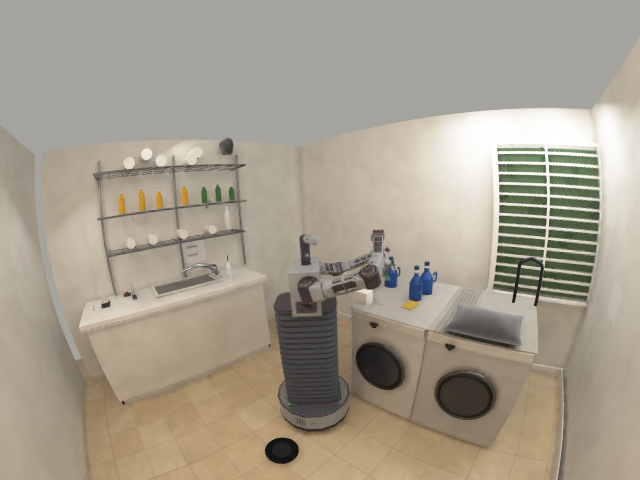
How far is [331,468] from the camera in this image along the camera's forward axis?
4.011ft

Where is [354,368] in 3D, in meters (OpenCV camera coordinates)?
(0.297, 1.108, 1.941)

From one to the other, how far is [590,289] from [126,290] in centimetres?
468.2

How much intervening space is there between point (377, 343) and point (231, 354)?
1715mm

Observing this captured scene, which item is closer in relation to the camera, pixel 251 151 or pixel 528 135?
pixel 528 135

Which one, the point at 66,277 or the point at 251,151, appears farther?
the point at 251,151

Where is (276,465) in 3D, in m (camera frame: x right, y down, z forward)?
(-0.311, 1.614, 1.248)

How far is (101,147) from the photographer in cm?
180.5

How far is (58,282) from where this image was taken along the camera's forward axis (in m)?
1.550

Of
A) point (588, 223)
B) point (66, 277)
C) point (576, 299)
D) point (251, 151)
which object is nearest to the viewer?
point (588, 223)

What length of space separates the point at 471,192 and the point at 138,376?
375.1cm

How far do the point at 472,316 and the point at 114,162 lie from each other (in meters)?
3.461

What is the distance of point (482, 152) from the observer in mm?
1963

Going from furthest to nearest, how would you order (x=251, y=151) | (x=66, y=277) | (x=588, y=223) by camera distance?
(x=251, y=151) > (x=66, y=277) > (x=588, y=223)

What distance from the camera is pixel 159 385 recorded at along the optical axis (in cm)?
186.3

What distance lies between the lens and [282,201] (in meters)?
3.663

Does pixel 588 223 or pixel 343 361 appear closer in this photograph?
pixel 588 223

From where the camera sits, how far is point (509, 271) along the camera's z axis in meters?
1.891

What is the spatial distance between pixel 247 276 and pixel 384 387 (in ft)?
6.089

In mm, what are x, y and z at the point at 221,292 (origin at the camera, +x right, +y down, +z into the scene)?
(-998, 532, 2356)

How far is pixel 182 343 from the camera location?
207.7cm

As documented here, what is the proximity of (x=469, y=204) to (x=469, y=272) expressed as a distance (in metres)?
0.703

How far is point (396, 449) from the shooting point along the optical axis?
1.324 metres
